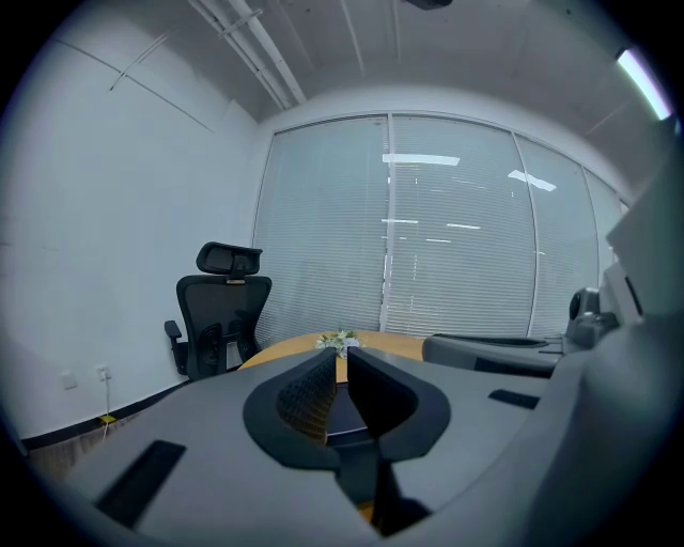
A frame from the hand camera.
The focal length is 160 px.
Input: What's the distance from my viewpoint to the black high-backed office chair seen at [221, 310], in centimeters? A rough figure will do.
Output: 67
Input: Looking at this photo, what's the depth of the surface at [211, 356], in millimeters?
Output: 652
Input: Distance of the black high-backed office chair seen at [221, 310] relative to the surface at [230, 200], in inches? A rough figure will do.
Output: 37
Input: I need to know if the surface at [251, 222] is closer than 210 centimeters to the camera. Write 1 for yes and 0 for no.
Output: 1
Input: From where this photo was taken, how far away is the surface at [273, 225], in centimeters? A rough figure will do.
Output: 113
